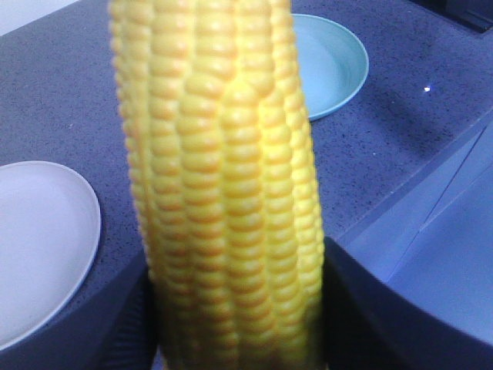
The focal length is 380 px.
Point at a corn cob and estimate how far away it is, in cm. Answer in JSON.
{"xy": [212, 111], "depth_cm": 7.8}
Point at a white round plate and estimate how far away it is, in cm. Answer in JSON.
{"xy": [333, 57], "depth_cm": 51.2}
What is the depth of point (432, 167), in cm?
43.3
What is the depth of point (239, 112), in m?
0.079
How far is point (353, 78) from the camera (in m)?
0.478
